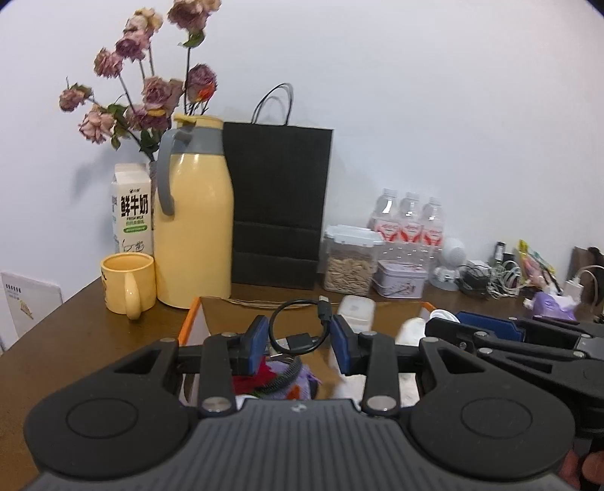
the spot at pixel (x=270, y=378) distance to camera - 23 cm
the spot at pixel (x=496, y=165) distance to camera - 64 cm
the spot at pixel (x=490, y=295) distance to camera - 64 cm
the spot at pixel (x=402, y=48) distance to camera - 55 cm
the spot at pixel (x=101, y=124) distance to camera - 37 cm
the spot at pixel (x=487, y=407) distance to camera - 5 cm
